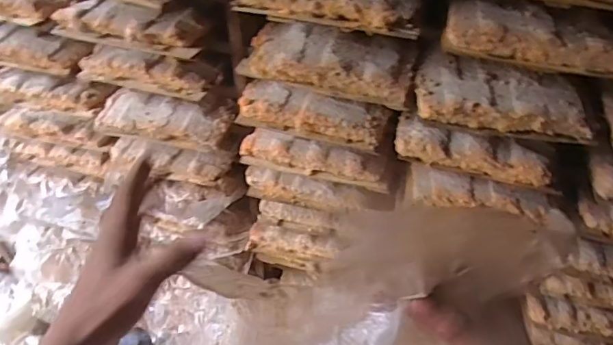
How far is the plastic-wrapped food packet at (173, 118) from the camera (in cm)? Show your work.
Edges: (100, 111), (230, 126)
Actual size: about 22.7 cm
Apparent size = sqrt((230 - 100)^2 + (126 - 111)^2) = 131 px
Focal length: about 460 px
Depth = focal length * actual size / apparent size = 460 * 22.7 / 131 = 79.7 cm
